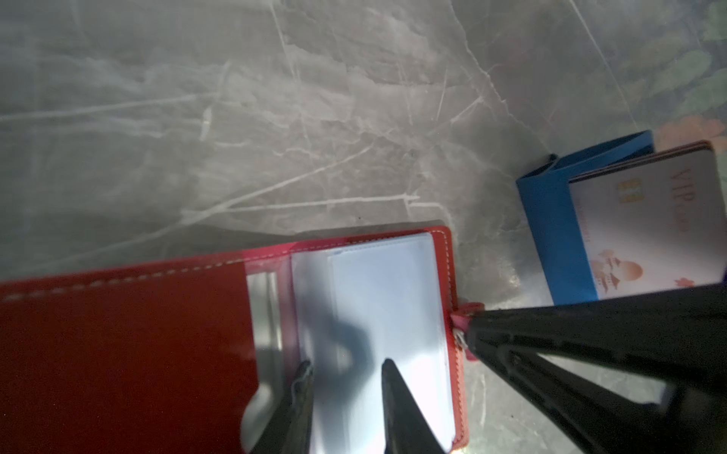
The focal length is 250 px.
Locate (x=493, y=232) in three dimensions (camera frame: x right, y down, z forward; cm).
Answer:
(8.0, 0.3, 14.6)

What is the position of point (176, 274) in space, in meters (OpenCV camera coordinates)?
(-0.057, 0.014, 0.081)

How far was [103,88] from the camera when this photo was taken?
0.076 metres

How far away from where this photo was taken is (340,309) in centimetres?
10.2

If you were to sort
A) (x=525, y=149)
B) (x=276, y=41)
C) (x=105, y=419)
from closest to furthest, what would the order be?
(x=105, y=419) → (x=276, y=41) → (x=525, y=149)

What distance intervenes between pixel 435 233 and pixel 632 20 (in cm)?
29.4

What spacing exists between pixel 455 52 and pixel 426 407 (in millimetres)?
169

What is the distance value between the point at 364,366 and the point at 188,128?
0.106 metres

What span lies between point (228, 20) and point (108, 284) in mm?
91

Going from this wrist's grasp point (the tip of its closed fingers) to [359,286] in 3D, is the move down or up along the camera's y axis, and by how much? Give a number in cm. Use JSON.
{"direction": "up", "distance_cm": 2.7}

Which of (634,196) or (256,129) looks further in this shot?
(634,196)

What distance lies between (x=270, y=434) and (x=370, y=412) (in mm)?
57

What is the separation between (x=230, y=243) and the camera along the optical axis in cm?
8.9

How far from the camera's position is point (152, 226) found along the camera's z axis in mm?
81

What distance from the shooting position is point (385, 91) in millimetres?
117

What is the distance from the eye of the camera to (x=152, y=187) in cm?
8.1

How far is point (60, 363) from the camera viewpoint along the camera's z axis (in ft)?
0.227

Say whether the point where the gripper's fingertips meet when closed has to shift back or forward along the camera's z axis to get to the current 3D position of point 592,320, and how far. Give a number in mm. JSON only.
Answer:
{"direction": "back", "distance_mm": 18}

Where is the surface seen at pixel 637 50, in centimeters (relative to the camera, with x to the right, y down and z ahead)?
(25.8, -15.1, 23.1)

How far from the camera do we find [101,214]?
0.248 ft

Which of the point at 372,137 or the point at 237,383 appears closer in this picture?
the point at 237,383

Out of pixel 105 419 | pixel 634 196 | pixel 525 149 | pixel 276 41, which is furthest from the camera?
pixel 525 149

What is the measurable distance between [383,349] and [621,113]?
0.912ft

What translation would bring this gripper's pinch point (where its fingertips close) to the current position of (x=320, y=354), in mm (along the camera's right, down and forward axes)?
(-14, -4, 4)

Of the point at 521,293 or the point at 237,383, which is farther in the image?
the point at 521,293

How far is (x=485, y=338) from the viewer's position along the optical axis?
0.343ft

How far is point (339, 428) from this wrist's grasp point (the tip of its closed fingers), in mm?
26
